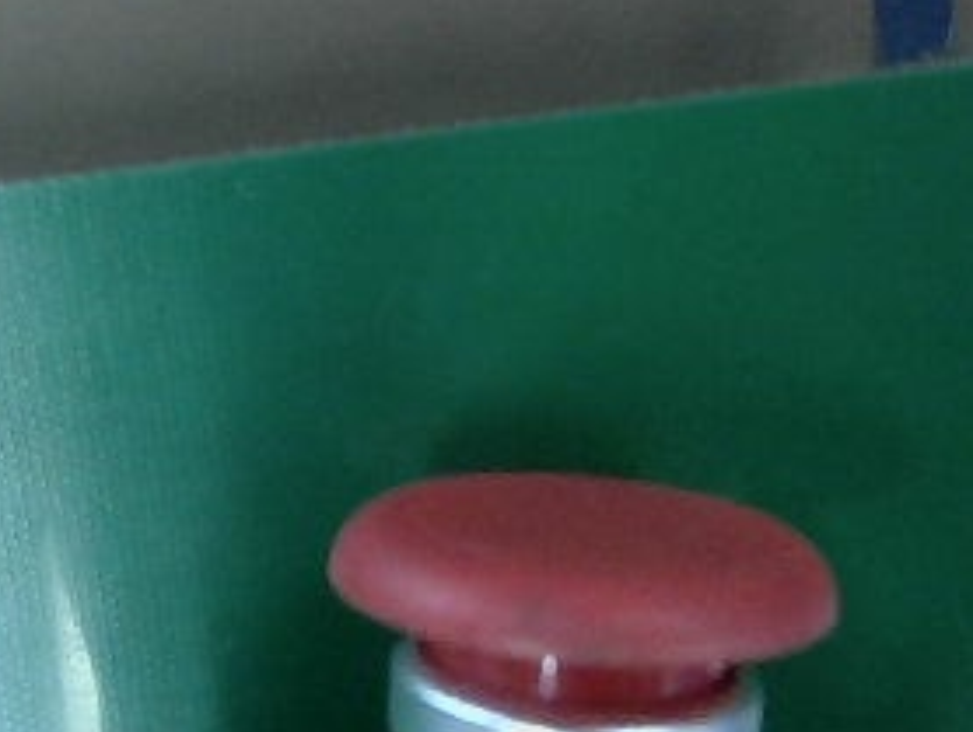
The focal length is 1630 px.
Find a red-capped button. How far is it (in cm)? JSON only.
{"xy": [558, 593], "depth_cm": 13.1}
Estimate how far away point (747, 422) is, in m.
0.15
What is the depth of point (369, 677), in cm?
15.2
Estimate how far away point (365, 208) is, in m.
0.15
